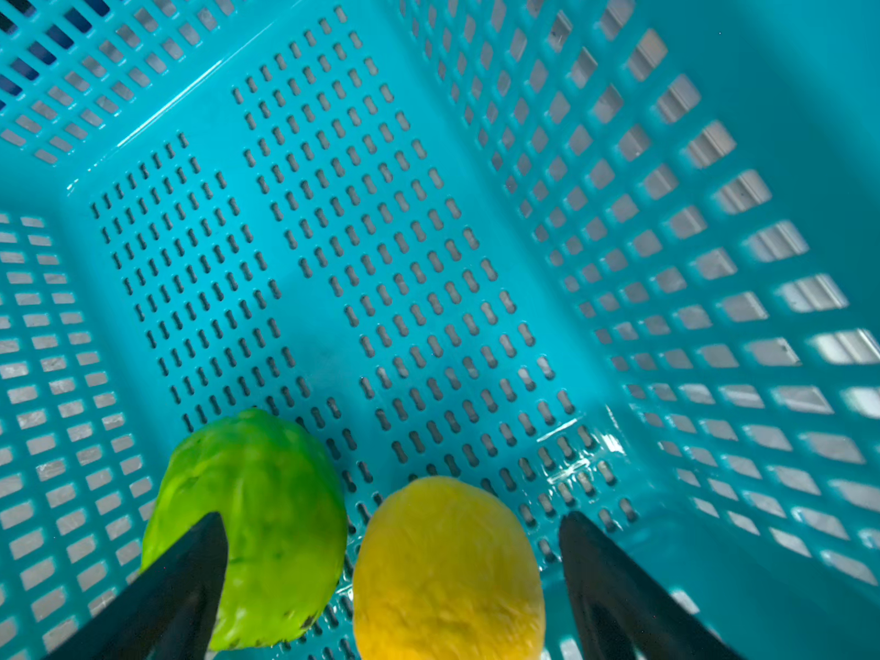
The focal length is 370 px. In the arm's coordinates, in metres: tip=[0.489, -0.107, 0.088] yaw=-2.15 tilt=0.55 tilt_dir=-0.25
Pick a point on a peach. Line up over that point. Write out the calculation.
Peach: at (448, 566)
Going straight down, the gripper lands at: (406, 507)
Offset right in the image ~ 0.013 m
Offset up in the image ~ -0.012 m
Image right, in the arm's axes = (cos(yaw), sin(yaw)) = (cos(-2.15), sin(-2.15)) = (-0.547, -0.837)
Image up, in the arm's axes = (-sin(yaw), cos(yaw)) = (0.837, -0.547)
Move = offset right * image right + offset up * image up = 0.013 * (-0.547, -0.837) + (-0.012) * (0.837, -0.547) = (-0.017, -0.004) m
New position = tip + move = (0.489, -0.107) + (-0.017, -0.004) = (0.472, -0.111) m
Length of the move = sqrt((-0.017)**2 + (-0.004)**2) = 0.017 m
Lined up before the move (within 0.02 m)? 0.017 < 0.02, so yes
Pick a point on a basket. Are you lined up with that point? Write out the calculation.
Basket: at (392, 257)
Going straight down, the gripper lands at: (406, 507)
Offset right in the image ~ -0.016 m
Offset up in the image ~ 0.084 m
Image right, in the arm's axes = (cos(yaw), sin(yaw)) = (cos(-2.15), sin(-2.15)) = (-0.547, -0.837)
Image up, in the arm's axes = (-sin(yaw), cos(yaw)) = (0.837, -0.547)
Move = offset right * image right + offset up * image up = -0.016 * (-0.547, -0.837) + 0.084 * (0.837, -0.547) = (0.079, -0.033) m
New position = tip + move = (0.489, -0.107) + (0.079, -0.033) = (0.568, -0.140) m
Length of the move = sqrt(0.079**2 + (-0.033)**2) = 0.086 m
Lined up (within 0.02 m)? 0.086 >= 0.02, so no
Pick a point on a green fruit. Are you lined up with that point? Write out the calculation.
Green fruit: at (253, 515)
Going straight down, the gripper lands at: (406, 507)
Offset right in the image ~ -0.048 m
Offset up in the image ~ -0.004 m
Image right, in the arm's axes = (cos(yaw), sin(yaw)) = (cos(-2.15), sin(-2.15)) = (-0.547, -0.837)
Image up, in the arm's axes = (-sin(yaw), cos(yaw)) = (0.837, -0.547)
Move = offset right * image right + offset up * image up = -0.048 * (-0.547, -0.837) + (-0.004) * (0.837, -0.547) = (0.023, 0.042) m
New position = tip + move = (0.489, -0.107) + (0.023, 0.042) = (0.512, -0.065) m
Length of the move = sqrt(0.023**2 + 0.042**2) = 0.048 m
Lined up (within 0.02 m)? 0.048 >= 0.02, so no
